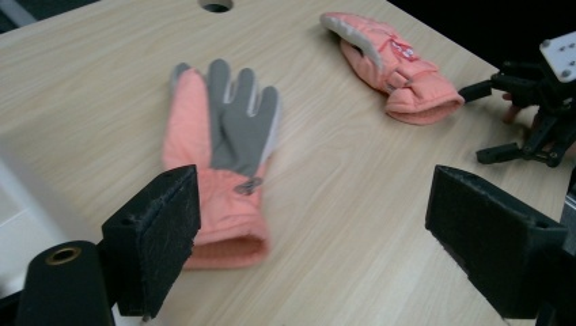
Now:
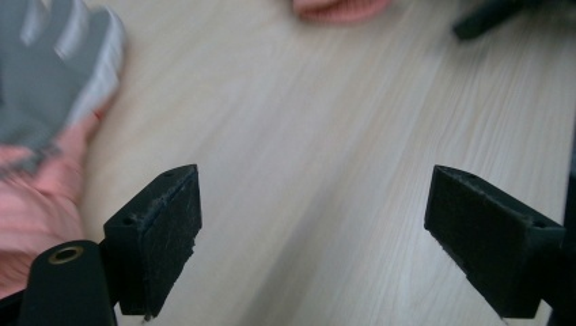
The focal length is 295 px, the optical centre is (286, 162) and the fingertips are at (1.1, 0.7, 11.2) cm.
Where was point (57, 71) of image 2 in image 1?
[250, 126]
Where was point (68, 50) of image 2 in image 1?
[251, 111]
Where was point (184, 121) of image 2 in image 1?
[312, 172]
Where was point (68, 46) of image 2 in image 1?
[251, 108]
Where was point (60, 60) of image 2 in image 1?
[249, 118]
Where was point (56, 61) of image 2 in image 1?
[248, 119]
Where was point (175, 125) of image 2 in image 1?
[307, 174]
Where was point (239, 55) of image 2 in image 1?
[347, 132]
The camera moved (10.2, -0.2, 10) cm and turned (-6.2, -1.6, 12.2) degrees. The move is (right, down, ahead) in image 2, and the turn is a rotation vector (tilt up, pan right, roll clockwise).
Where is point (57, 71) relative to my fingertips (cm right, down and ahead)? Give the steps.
Same point in image 1: (250, 126)
Lens distortion: small
Without the rotation = (250, 126) rotated by (6.2, 1.6, -12.2) degrees = (247, 101)
Shift in x = 247 − 57 = 190 px
Pixels from centre = 247 − 286 = -39 px
Depth = (focal length × move right − pixels from centre × move ahead) ÷ shift = (295 × 10.2 − (-39) × 10) ÷ 190 = (3009 − (-390)) ÷ 190 = 3399 ÷ 190 = 17.9 cm
Right of the camera ≈ -14.1 cm
Down from the camera ≈ -5.6 cm
Offset = (right, down, depth) − fingertips = (-14.1, -5.6, 17.9) − (1.1, 0.7, 11.2) = (-15.2, -6.3, 6.7) cm
If I closed now, would that point be between the fingertips? no
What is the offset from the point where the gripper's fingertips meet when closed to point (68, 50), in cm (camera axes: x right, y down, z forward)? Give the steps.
Same point in image 1: (251, 111)
Lens distortion: small
Without the rotation = (251, 111) rotated by (6.2, 1.6, -12.2) degrees = (245, 86)
Shift in x = 245 − 68 = 177 px
Pixels from centre = 245 − 286 = -41 px
Depth = (focal length × move right − pixels from centre × move ahead) ÷ shift = (295 × 10.2 − (-41) × 10) ÷ 177 = (3009 − (-410)) ÷ 177 = 3419 ÷ 177 = 19.3 cm
Right of the camera ≈ -14.4 cm
Down from the camera ≈ -7.4 cm
Offset = (right, down, depth) − fingertips = (-14.4, -7.4, 19.3) − (1.1, 0.7, 11.2) = (-15.5, -8.1, 8.1) cm
If I closed now, would that point be between the fingertips? no
